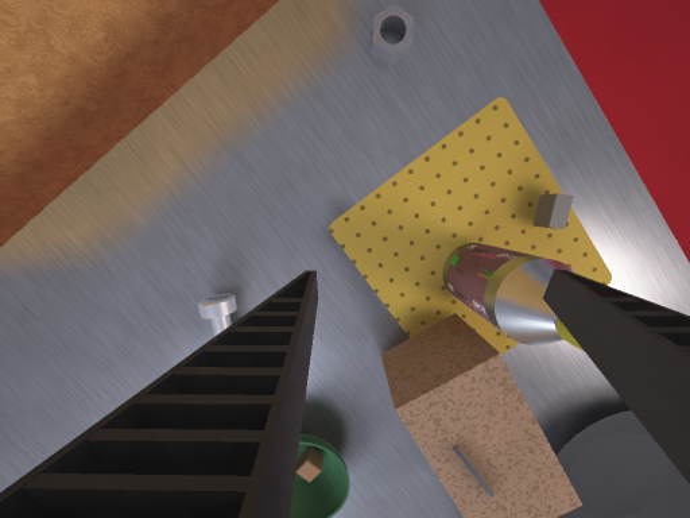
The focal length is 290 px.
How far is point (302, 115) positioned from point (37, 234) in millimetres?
330

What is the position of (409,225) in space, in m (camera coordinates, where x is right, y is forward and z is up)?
(0.073, 0.325, 0.038)

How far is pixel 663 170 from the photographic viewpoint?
1085mm

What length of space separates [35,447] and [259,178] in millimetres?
453

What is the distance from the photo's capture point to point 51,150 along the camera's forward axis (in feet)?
1.510

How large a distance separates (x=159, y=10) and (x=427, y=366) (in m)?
0.561

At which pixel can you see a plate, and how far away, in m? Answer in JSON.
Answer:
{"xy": [623, 472], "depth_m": 0.374}

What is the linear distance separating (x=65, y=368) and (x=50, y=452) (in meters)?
0.123

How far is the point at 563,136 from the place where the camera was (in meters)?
0.310

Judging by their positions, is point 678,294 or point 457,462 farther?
point 678,294

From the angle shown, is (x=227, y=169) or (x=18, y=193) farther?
(x=18, y=193)

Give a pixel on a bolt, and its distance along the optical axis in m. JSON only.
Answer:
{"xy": [218, 310], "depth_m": 0.302}

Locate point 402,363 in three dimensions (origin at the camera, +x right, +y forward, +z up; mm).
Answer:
(62, 307, -112)

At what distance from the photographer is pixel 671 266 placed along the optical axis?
0.334 meters

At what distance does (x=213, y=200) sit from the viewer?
12.57 inches

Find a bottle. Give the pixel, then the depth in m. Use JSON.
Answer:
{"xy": [507, 290], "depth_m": 0.212}

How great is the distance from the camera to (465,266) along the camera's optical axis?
0.919 feet

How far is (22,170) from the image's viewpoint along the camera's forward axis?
456mm

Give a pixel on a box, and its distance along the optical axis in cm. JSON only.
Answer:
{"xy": [476, 418], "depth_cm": 25.4}

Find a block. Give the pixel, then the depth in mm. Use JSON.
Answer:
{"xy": [553, 211], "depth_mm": 297}

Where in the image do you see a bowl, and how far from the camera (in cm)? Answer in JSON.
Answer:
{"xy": [324, 487], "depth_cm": 36.5}

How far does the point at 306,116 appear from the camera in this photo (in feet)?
1.003

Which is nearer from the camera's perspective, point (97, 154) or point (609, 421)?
point (609, 421)
